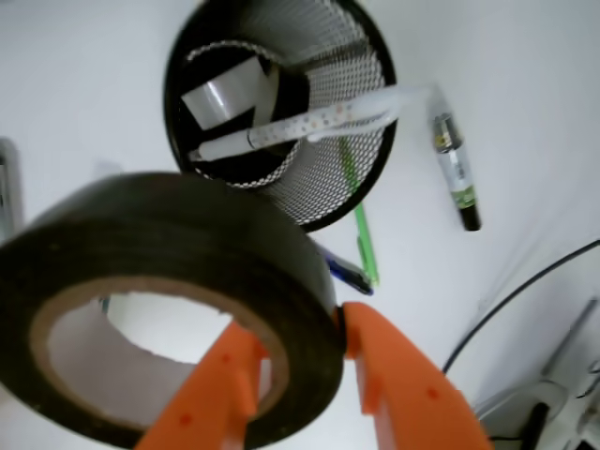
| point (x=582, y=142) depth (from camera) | 37.3 centimetres. |
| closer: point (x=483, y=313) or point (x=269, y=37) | Point (x=269, y=37). |
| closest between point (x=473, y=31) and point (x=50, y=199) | Point (x=50, y=199). |
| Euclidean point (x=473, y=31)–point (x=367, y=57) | 19.3 centimetres. |
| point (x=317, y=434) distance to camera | 33.6 centimetres. |
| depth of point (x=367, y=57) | 13.2 centimetres. |
